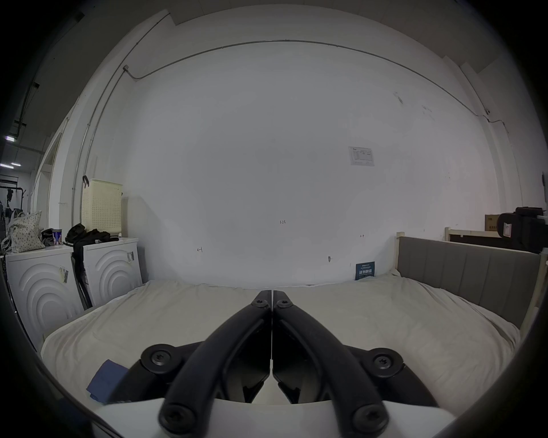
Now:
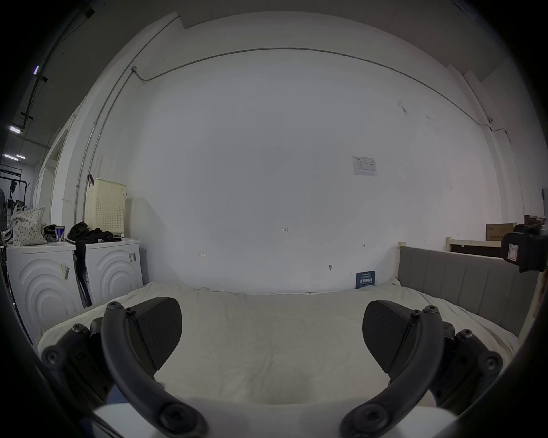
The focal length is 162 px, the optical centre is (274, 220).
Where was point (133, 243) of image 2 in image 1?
[130, 242]
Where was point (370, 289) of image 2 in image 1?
[370, 280]
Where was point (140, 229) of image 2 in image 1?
[137, 228]
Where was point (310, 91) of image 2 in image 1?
[304, 82]
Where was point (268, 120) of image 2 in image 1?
[262, 112]
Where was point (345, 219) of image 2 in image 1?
[342, 209]
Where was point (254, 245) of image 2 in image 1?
[252, 239]
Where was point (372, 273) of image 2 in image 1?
[372, 264]
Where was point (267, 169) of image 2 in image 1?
[262, 161]
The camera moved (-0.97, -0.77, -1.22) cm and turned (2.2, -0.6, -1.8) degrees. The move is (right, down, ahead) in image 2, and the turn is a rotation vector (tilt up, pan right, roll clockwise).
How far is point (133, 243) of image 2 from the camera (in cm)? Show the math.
Match in image 1: (130, 242)
Lens distortion: too large to triangulate
Depth by eye ≈ 100.1 cm
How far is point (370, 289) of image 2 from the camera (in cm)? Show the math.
Match in image 1: (370, 280)
Lens distortion: too large to triangulate
Depth by eye ≈ 100.3 cm
